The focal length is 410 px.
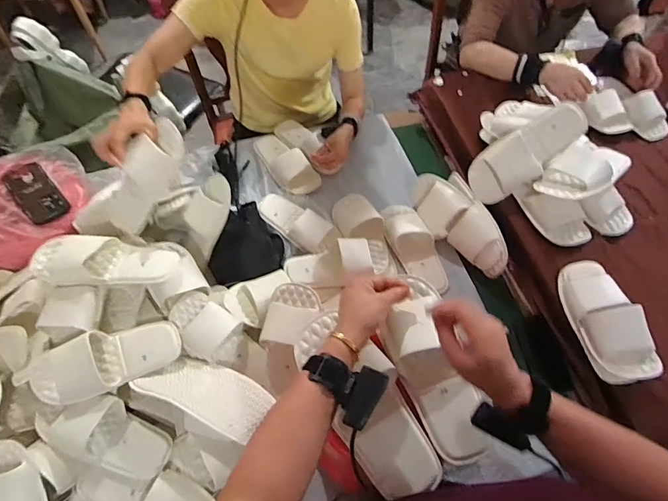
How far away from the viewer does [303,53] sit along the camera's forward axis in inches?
44.30

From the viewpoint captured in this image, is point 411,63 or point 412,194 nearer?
point 412,194

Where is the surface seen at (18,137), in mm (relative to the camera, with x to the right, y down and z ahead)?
(-968, -345, 1312)

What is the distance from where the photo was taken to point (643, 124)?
1.042 meters

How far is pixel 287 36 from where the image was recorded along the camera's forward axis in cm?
107.7

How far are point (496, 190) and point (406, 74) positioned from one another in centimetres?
173.3

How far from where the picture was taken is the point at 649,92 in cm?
104.1

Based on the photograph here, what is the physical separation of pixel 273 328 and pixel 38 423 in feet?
1.347

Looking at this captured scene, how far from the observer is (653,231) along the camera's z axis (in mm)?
891

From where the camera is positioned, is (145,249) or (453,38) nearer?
(145,249)

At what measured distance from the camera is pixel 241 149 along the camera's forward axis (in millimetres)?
1128

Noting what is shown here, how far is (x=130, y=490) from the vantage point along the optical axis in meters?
0.666

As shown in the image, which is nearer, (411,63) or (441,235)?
(441,235)

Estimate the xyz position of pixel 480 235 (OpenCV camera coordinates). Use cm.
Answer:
(32.5, -3.2, 90.5)

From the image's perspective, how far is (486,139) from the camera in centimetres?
100.9

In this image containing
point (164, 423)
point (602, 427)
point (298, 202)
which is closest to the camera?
point (602, 427)

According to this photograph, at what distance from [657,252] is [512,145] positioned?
388mm

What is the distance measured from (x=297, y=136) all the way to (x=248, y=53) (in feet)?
0.782

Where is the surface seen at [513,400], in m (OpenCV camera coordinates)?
(0.205, 0.171, 0.460)

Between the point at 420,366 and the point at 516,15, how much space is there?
1.135 metres

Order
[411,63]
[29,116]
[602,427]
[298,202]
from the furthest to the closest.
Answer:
[411,63]
[29,116]
[298,202]
[602,427]

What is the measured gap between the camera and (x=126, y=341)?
0.724m

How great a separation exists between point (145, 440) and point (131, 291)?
26.2 centimetres
